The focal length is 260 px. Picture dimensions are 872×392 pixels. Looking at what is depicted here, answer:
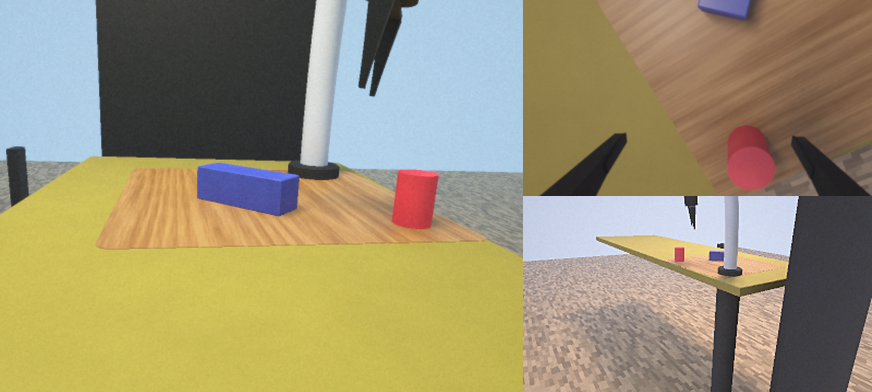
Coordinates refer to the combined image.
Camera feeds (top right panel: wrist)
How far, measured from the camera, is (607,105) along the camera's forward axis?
302 millimetres

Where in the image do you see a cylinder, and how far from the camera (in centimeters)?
(749, 159), 23.3 centimeters

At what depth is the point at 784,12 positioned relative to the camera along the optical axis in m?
0.26

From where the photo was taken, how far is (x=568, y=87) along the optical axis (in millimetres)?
302

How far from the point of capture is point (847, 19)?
0.25m

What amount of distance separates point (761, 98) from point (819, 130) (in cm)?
7.3

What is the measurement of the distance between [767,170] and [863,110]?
12.8 cm

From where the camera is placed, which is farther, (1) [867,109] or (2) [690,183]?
(2) [690,183]

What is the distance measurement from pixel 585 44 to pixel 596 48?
1.4 cm

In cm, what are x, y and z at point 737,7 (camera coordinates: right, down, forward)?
(3.4, -7.8, 22.1)

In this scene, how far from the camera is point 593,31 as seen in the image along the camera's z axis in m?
0.28

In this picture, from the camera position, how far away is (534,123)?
0.32 metres

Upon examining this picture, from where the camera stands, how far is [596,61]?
29.2 centimetres

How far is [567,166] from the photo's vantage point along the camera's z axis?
0.33 metres

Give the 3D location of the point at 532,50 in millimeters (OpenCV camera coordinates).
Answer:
(-187, -55, 297)

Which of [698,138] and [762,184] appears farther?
[698,138]

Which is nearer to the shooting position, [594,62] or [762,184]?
[762,184]

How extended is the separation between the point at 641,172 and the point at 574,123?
99 millimetres
